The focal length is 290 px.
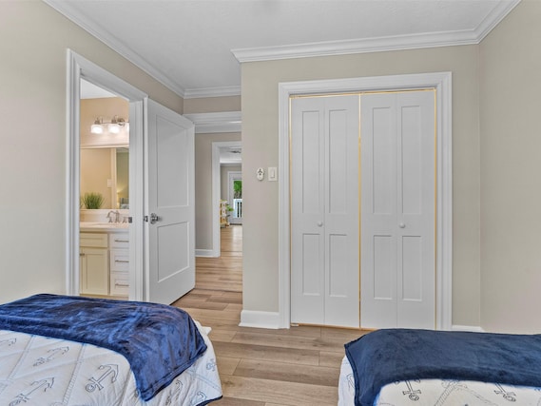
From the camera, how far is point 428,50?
7.44 feet

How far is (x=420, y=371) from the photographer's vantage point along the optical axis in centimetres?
86

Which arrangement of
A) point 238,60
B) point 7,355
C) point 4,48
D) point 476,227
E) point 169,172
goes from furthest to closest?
point 169,172, point 238,60, point 476,227, point 4,48, point 7,355

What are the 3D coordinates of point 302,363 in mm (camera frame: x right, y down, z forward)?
(229, 1118, 1979)

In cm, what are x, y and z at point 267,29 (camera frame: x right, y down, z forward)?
(-2, -134, 220)

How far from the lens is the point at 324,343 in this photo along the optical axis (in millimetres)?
2260

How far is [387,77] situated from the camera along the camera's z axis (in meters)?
2.32

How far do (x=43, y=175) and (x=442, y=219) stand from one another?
2.86 meters

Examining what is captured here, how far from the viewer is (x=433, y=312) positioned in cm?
233

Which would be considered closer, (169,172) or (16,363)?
(16,363)

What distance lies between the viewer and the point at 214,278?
13.7 ft

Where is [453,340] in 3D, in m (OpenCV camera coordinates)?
(0.68, 0.51, 1.03)

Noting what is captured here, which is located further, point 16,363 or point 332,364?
point 332,364

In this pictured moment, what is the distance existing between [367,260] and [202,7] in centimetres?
229

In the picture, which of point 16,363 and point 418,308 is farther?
point 418,308

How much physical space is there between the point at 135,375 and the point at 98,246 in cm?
264

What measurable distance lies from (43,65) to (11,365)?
1.73m

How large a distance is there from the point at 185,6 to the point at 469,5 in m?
1.91

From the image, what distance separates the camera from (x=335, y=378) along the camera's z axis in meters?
1.81

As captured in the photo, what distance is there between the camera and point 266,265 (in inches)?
102

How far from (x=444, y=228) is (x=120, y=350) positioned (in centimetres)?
232

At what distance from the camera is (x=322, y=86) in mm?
2434

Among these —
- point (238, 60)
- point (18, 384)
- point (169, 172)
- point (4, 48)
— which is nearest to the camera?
point (18, 384)
